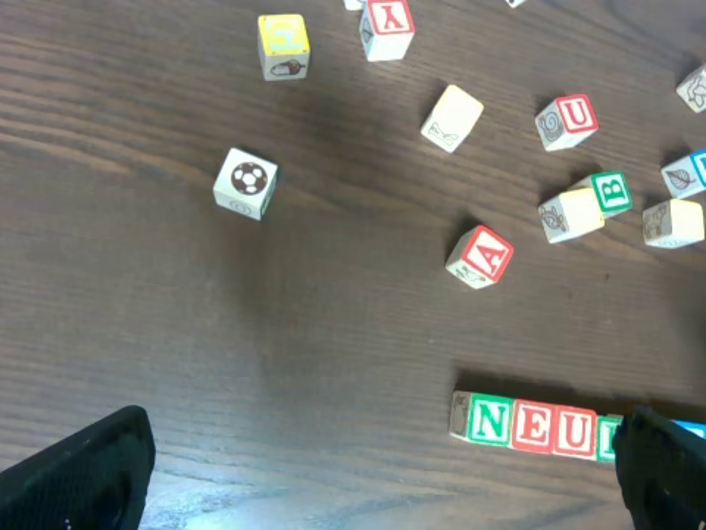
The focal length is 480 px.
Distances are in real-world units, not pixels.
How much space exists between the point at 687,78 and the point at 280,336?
41.7cm

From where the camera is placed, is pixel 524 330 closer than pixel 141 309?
No

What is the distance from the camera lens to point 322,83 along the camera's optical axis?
35.1cm

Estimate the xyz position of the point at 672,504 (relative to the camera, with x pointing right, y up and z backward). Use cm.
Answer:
(5.1, -3.8, -7.2)

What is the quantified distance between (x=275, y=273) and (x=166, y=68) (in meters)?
0.160

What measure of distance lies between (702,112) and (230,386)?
18.29 inches

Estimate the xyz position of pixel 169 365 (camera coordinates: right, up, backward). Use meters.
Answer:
(-0.110, -0.061, -0.294)

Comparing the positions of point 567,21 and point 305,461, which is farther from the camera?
point 567,21

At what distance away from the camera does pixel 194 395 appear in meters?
0.293

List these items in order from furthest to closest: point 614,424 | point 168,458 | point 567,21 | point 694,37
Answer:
point 694,37
point 567,21
point 614,424
point 168,458

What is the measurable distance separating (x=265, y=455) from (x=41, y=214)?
200 mm

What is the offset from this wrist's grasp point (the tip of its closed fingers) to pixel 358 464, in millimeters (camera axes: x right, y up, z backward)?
(-1, -92, -207)

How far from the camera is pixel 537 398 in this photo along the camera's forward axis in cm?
33.2

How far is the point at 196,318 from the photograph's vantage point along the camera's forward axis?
302mm

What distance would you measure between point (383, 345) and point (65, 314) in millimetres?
194

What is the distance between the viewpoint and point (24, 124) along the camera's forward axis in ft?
1.011

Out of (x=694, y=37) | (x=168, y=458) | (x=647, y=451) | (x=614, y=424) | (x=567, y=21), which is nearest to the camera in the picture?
(x=647, y=451)

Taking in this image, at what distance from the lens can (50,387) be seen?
0.919 ft

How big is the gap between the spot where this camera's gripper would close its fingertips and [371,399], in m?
0.223

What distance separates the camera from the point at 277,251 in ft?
1.049

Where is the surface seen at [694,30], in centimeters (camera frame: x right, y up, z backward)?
(32.8, 22.5, -43.6)

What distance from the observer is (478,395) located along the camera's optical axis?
296mm

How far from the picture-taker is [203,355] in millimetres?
299

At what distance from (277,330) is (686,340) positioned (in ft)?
1.046

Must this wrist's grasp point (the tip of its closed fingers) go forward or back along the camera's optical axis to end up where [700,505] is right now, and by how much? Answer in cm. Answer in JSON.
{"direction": "back", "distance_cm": 3.0}

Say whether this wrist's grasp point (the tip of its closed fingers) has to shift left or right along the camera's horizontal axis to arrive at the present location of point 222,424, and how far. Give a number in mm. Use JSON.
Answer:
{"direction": "left", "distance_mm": 83}

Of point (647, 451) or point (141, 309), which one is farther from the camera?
point (141, 309)
